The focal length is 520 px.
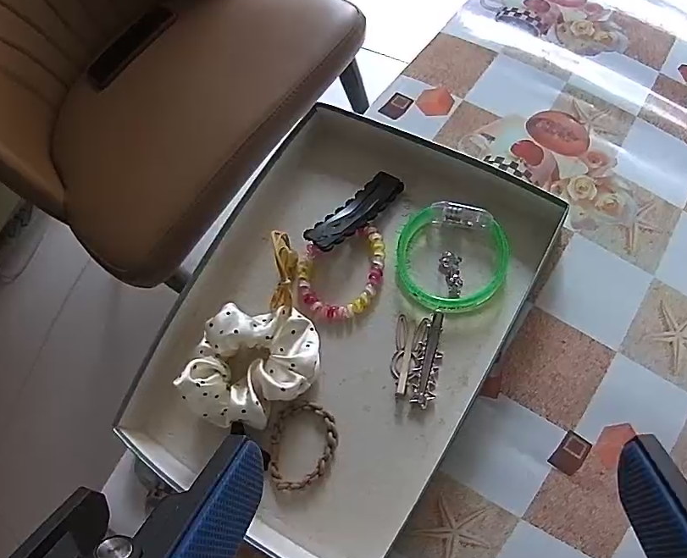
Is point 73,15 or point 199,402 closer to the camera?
point 199,402

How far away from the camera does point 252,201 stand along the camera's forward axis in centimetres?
38.7

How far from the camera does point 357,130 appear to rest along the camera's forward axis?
0.39 metres

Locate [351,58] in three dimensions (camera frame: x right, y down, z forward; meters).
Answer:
(0.003, -0.306, 0.680)

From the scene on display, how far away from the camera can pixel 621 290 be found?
0.33 metres

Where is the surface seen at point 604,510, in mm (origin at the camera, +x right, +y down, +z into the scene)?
(162, 149, 279)

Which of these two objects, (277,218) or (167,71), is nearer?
(277,218)

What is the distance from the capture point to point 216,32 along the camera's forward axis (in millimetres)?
698

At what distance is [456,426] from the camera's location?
295mm

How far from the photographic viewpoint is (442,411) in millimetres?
326

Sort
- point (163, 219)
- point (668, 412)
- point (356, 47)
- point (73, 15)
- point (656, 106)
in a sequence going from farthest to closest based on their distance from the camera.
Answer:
point (73, 15)
point (356, 47)
point (163, 219)
point (656, 106)
point (668, 412)

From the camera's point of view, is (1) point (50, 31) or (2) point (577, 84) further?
(1) point (50, 31)

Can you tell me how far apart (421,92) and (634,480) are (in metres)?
0.39

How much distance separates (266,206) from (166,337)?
0.409 ft

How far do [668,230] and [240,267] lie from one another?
1.068 feet

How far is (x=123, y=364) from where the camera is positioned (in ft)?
3.56

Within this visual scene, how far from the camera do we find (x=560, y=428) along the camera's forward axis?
306mm

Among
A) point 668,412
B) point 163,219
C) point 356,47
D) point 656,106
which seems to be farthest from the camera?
point 356,47

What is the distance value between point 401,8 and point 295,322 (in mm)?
1177

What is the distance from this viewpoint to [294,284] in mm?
379

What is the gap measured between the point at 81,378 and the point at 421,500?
1.04 metres

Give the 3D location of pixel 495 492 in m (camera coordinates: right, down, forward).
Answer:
(0.094, 0.136, 0.302)

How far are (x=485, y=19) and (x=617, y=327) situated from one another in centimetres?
31.2
